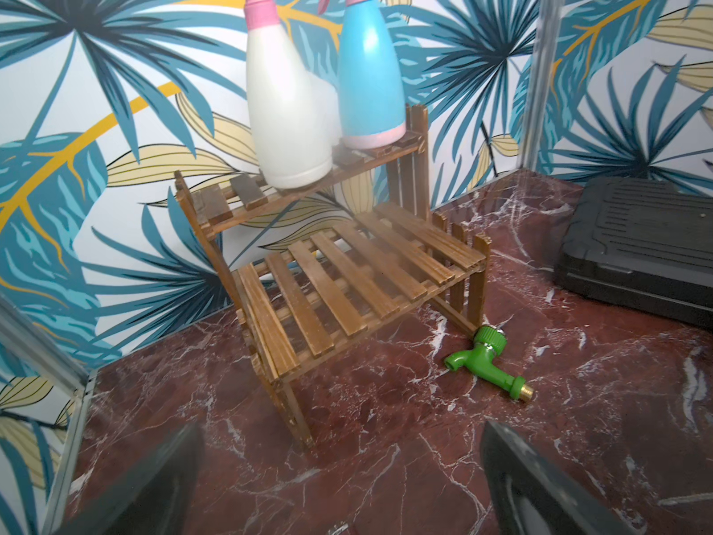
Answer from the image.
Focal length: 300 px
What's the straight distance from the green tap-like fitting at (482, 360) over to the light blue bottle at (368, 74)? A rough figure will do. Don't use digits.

three hundred sixty-eight millimetres

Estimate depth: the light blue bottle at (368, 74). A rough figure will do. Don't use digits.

three hundred thirty-four millimetres

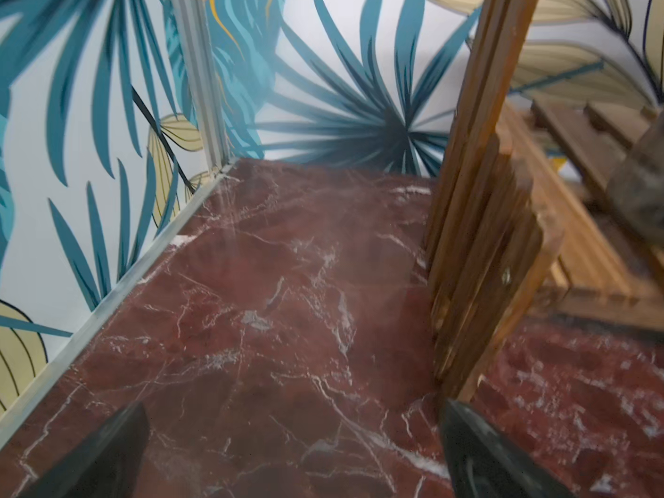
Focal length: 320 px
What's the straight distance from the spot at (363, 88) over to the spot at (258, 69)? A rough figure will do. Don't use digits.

one hundred sixty-one millimetres

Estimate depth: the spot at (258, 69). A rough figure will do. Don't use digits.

four hundred sixty-two millimetres

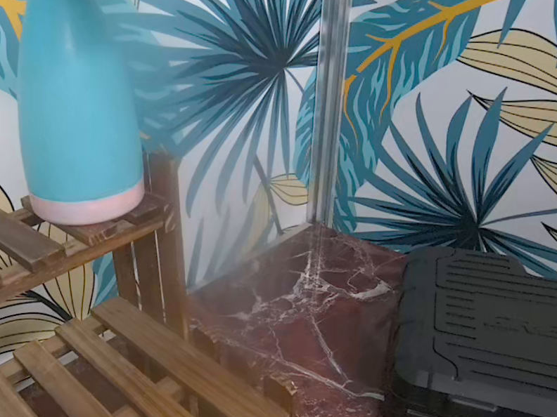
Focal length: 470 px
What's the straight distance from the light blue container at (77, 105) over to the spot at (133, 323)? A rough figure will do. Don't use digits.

two hundred two millimetres

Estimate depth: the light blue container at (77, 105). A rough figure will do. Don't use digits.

two hundred seventy-four millimetres

